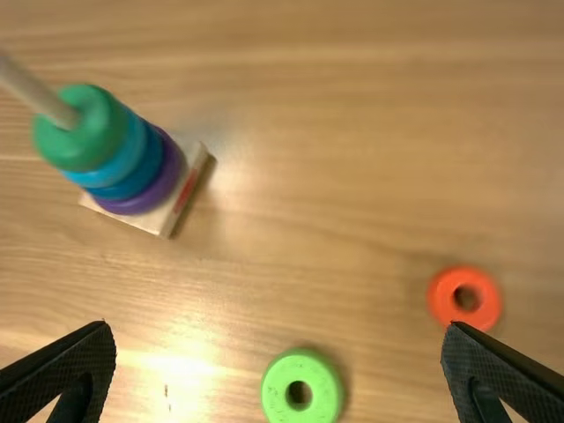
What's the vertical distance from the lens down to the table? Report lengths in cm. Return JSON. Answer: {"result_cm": 25.7}
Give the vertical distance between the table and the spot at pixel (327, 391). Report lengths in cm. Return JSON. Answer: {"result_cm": 2.1}
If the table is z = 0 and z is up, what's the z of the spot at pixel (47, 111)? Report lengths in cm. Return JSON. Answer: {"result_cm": 11.7}
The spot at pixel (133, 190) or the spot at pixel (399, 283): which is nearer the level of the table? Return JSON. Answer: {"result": "spot at pixel (399, 283)"}
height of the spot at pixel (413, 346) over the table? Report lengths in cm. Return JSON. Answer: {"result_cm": 0.0}
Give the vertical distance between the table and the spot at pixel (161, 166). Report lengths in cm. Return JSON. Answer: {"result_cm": 4.3}
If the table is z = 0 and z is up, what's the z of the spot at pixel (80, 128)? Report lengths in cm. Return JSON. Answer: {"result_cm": 9.9}
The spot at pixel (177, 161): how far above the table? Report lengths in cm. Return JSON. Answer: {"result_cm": 3.0}
